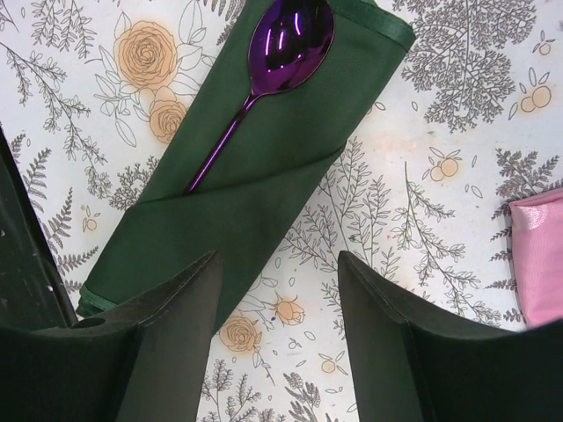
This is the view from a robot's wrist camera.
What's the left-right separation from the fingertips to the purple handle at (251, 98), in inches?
0.6 in left

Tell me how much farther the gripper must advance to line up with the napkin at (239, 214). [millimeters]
44 mm

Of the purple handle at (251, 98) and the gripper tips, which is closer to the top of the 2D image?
The purple handle at (251, 98)

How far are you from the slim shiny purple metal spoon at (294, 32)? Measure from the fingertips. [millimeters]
112 mm

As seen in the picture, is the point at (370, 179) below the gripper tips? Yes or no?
No

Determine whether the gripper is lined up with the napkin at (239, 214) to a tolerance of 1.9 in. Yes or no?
Yes

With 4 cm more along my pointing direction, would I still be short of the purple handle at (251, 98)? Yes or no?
Yes

